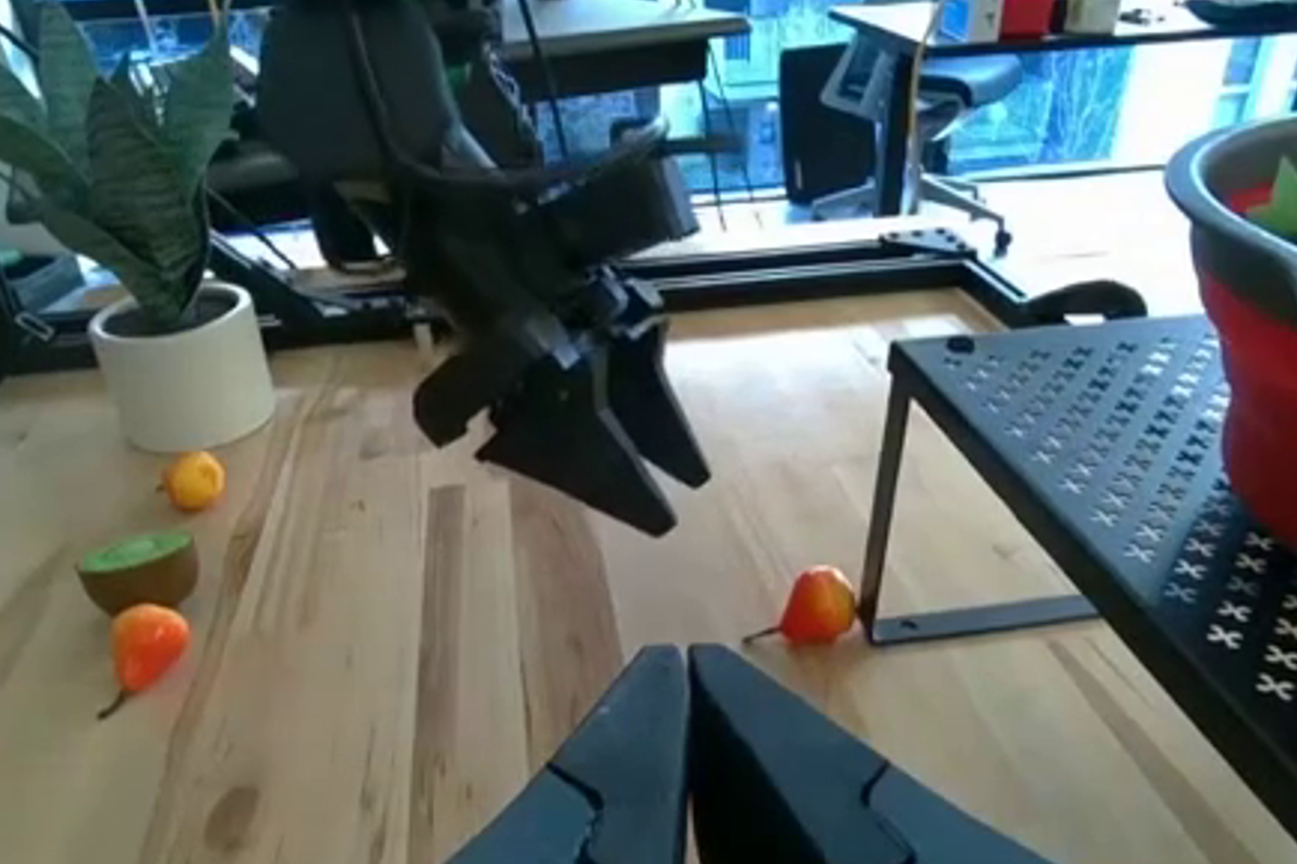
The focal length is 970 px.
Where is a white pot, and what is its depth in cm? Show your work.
Position in the image: (189, 381)
Endpoints: (108, 387), (262, 351)
Span in pixels = √((262 - 108)² + (387 - 351)²) = 158 px
Real span ≈ 9.2 cm
Distance from the camera = focal length × real span / span in pixels = 970 × 9.2 / 158 = 56.5 cm
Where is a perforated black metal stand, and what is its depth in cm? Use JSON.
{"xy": [1047, 611], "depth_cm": 42.5}
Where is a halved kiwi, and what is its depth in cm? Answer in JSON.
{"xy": [138, 572], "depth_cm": 43.0}
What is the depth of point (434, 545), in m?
0.497
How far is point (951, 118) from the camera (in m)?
3.126
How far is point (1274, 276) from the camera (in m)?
0.179
